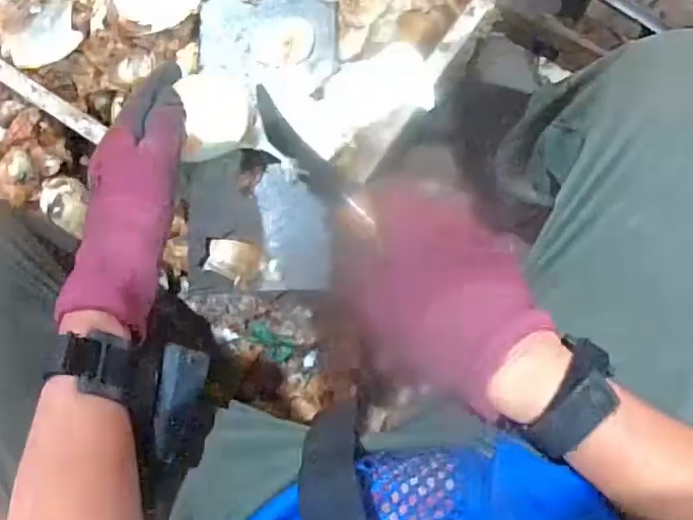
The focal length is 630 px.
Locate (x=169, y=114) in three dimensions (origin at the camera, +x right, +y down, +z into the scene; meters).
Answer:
(-0.113, -0.093, 0.379)

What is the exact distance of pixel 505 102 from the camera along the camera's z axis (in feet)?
2.244

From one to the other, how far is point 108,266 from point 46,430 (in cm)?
9.7

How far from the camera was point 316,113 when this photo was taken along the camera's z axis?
453 millimetres

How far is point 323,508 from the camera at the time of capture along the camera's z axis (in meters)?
0.280

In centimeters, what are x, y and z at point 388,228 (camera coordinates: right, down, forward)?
(2.3, -1.7, 34.1)

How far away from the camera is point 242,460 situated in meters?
0.370

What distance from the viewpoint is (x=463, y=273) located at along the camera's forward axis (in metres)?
0.314

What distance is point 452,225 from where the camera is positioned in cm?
32.1

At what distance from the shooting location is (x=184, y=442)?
1.175 feet

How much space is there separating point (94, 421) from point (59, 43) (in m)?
0.345

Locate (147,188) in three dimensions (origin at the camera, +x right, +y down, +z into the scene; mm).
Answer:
(-117, -43, 352)

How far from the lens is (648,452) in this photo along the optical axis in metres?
0.266

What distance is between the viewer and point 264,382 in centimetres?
74.8
